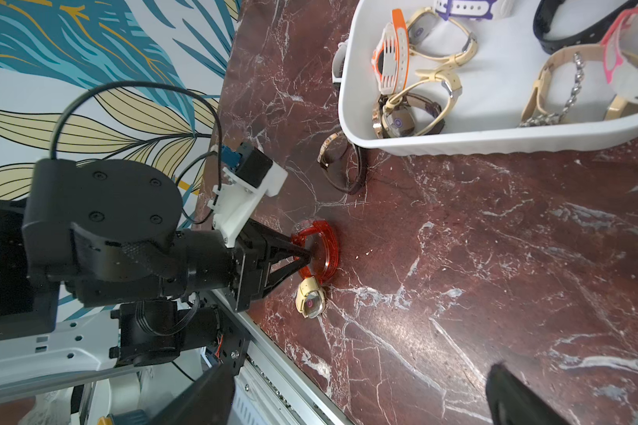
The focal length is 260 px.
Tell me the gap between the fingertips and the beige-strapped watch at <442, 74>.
It's 211 millimetres.
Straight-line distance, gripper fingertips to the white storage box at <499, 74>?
255 millimetres in a straight line.
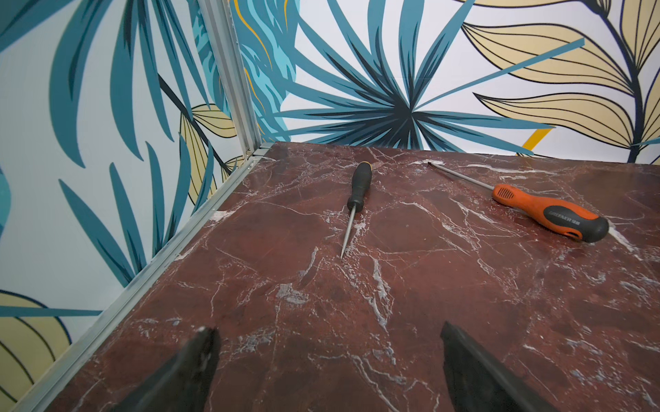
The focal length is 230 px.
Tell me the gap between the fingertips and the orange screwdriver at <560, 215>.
It's 283 millimetres.
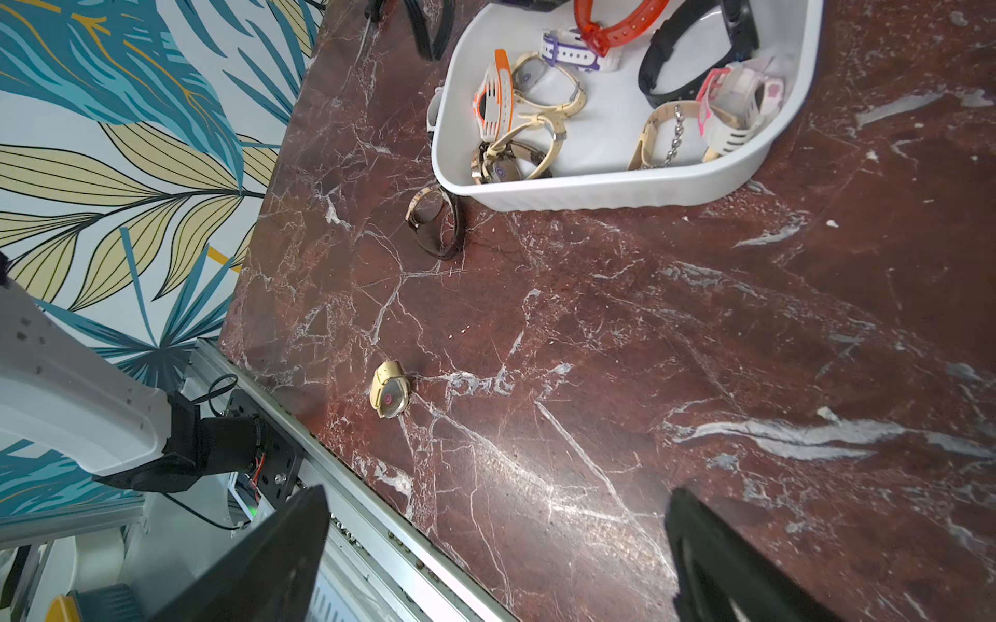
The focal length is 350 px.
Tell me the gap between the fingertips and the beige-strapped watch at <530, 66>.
It's 332 millimetres.
